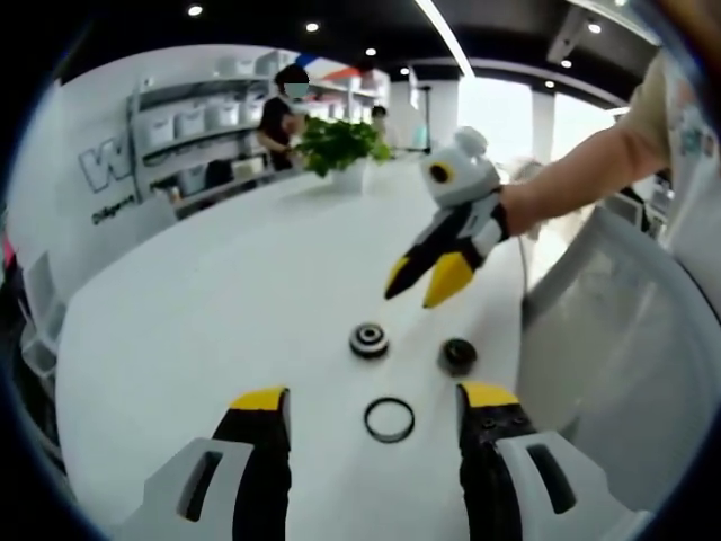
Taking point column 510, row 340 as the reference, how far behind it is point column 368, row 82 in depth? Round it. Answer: by 10 ft
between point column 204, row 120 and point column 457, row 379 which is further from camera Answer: Point column 204, row 120, by depth.
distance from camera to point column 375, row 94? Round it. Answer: Roughly 11 ft.
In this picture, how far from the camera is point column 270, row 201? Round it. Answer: Depth: 3 ft.
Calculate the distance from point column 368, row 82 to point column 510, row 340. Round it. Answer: About 15 ft.
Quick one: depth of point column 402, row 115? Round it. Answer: About 14 ft.
